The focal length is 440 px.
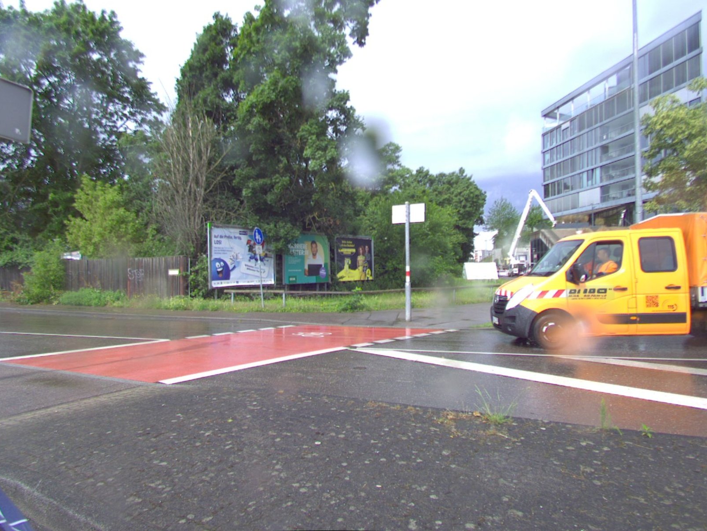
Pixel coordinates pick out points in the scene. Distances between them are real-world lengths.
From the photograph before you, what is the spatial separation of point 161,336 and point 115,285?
3573 mm

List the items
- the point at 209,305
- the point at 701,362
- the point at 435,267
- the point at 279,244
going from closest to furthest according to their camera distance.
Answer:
the point at 701,362, the point at 209,305, the point at 279,244, the point at 435,267

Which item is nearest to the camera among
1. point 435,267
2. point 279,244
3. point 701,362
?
point 701,362

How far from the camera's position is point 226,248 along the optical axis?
18636 millimetres

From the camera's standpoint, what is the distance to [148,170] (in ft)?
71.3

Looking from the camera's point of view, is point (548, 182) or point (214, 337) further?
point (548, 182)

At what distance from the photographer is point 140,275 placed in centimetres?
1846

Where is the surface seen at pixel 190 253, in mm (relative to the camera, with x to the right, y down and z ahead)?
(-7082, -493, 18785)

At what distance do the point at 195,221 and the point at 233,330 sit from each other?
18.0ft

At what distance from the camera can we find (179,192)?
63.3ft

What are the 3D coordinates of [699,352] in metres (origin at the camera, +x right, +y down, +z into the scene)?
(5.96, 1.46, 7.92)

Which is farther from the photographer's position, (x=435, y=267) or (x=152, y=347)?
(x=435, y=267)

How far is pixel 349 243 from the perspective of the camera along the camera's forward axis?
2606 cm

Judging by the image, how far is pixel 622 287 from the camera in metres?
8.26

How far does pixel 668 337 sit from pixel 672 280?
3.27ft

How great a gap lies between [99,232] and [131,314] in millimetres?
6457

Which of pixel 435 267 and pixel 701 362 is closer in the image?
pixel 701 362

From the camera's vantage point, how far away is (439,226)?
2976cm

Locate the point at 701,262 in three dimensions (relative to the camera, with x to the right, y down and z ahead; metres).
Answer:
(6.48, -0.06, 8.56)

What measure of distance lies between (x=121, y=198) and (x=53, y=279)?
5403 millimetres

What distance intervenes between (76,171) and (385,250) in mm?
28074

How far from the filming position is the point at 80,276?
65.9 feet

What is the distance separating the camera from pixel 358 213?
24.5 m
